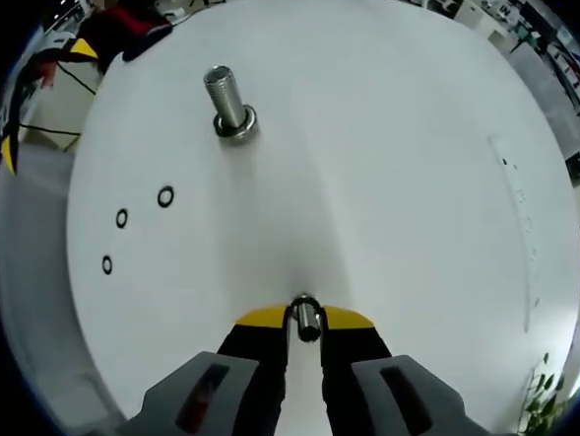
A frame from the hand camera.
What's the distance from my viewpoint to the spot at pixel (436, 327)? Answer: 0.128 m
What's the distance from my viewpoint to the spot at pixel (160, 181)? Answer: 0.159 m
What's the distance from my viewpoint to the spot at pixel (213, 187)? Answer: 0.156 m
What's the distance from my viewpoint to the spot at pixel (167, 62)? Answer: 0.197 m
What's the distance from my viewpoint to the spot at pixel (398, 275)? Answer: 0.139 m
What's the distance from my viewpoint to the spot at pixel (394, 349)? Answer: 0.127 m
